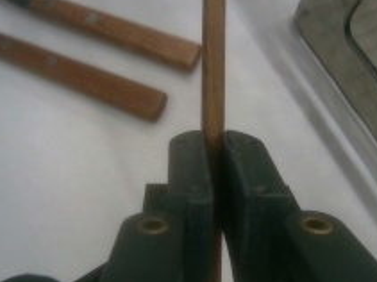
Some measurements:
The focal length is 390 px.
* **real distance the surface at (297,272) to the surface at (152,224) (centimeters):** 2.6
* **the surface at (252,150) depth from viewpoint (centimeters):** 8.7
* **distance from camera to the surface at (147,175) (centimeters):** 18.5
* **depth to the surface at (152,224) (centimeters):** 7.0
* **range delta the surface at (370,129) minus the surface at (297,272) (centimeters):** 12.9
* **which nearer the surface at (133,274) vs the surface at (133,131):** surface at (133,274)
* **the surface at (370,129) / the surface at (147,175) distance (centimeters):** 11.1
